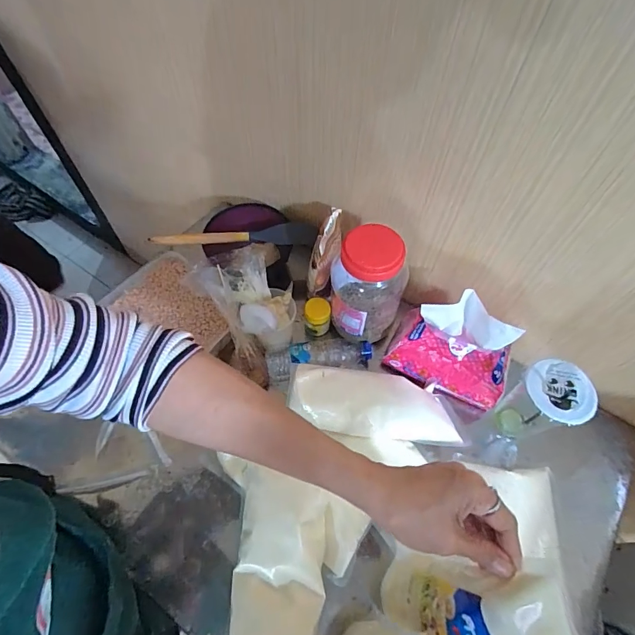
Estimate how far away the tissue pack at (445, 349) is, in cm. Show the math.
Edge pixels: (396, 333), (504, 390)
Physical size ≈ 18.7 cm
Apparent size = √((504 − 396)² + (390 − 333)²) = 122 px
Focal length ≈ 390 px
Distance from the camera = focal length × physical size / apparent size = 390 × 18.7 / 122 = 59.8 cm
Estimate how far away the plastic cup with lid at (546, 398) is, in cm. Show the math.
Edge pixels: (497, 405), (598, 404)
Physical size ≈ 14.9 cm
Apparent size = √((598 − 497)² + (405 − 404)²) = 101 px
Distance from the camera = focal length × physical size / apparent size = 390 × 14.9 / 101 = 57.5 cm
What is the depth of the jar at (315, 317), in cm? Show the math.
Edge pixels: (317, 297), (317, 337)
Physical size ≈ 7.1 cm
Apparent size = 337 − 297 = 40 px
Distance from the camera = focal length × physical size / apparent size = 390 × 7.1 / 40 = 69.2 cm
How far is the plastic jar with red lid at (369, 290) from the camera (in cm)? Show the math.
Edge pixels: (369, 223), (369, 343)
Physical size ≈ 18.7 cm
Apparent size = 343 − 223 = 120 px
Distance from the camera = focal length × physical size / apparent size = 390 × 18.7 / 120 = 60.8 cm
